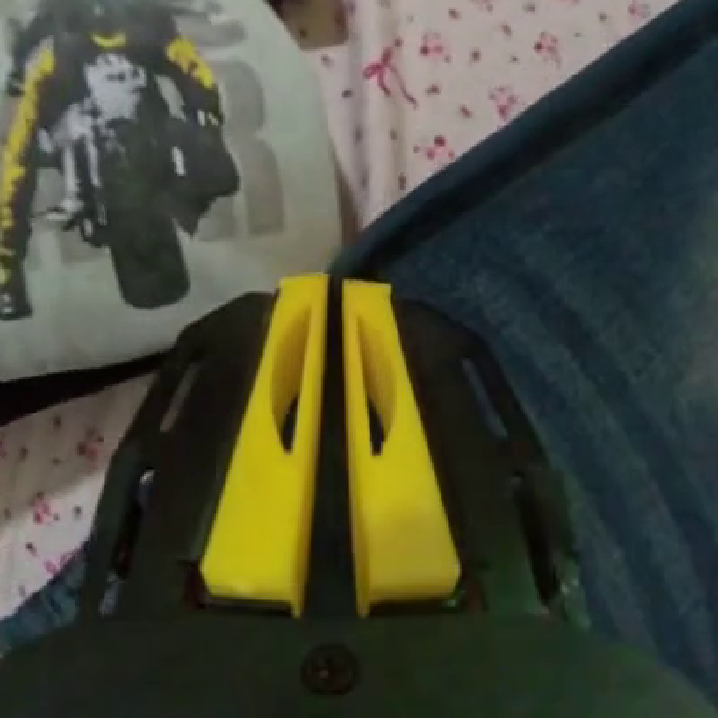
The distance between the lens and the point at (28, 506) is 8.3 inches.
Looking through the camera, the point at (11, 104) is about 4.4 inches away.
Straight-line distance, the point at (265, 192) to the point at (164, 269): 1.6 inches.
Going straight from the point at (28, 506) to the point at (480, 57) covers 12.6 inches.
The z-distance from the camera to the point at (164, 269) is 5.4 inches.
